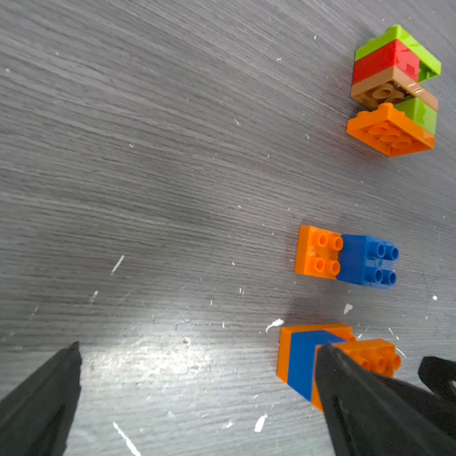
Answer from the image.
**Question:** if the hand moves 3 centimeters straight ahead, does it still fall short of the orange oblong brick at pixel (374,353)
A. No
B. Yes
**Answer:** B

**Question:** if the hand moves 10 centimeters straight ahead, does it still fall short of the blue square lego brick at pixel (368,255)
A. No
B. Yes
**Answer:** A

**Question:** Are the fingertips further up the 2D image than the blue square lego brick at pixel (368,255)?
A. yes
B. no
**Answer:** B

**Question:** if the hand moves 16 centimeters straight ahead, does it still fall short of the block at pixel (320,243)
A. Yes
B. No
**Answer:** B

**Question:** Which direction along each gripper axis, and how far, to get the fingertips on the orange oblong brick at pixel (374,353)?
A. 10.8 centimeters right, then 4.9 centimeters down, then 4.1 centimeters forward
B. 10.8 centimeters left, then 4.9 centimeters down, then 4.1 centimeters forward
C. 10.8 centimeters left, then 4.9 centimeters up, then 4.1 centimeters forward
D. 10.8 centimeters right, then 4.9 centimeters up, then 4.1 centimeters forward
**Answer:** A

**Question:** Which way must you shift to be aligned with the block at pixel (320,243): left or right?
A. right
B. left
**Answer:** A

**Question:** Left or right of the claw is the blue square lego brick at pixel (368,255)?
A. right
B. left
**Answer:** A

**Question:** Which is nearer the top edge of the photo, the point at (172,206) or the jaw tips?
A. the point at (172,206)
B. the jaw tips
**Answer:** A

